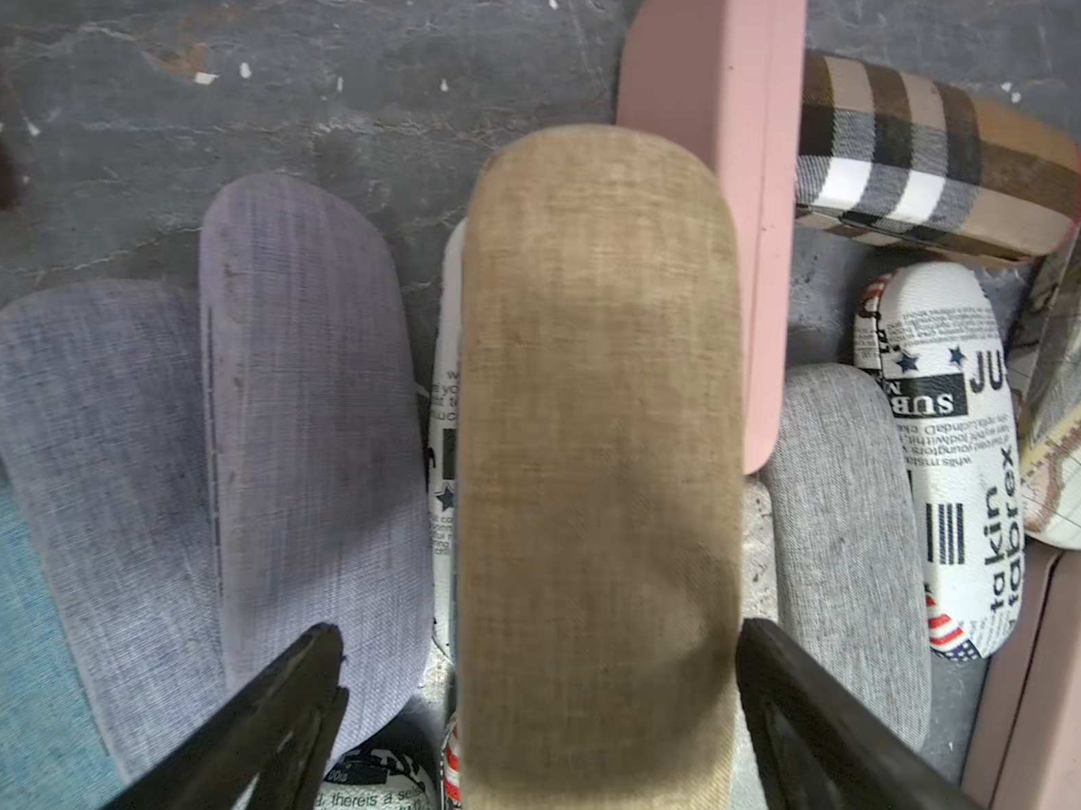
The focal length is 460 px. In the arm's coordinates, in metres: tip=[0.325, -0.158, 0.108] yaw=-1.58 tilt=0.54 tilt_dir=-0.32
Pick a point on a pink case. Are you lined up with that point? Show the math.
Pink case: pixel (711, 56)
Spot straight below the gripper: (543, 655)
Error right in the image ≈ 0.054 m
Error up in the image ≈ 0.142 m
Image right, in the arm's axes = (cos(yaw), sin(yaw)) = (cos(-1.58), sin(-1.58)) = (-0.009, -1.000)
Image up, in the arm's axes = (-sin(yaw), cos(yaw)) = (1.000, -0.009)
Move = error right * image right + error up * image up = 0.054 * (-0.009, -1.000) + 0.142 * (1.000, -0.009) = (0.142, -0.055) m
Goal = tip + move = (0.325, -0.158) + (0.142, -0.055) = (0.467, -0.213) m
Length of the move = sqrt(0.142^2 + (-0.055)^2) = 0.152 m
Lined up (within 0.02 m)? 0.152 >= 0.02, so no
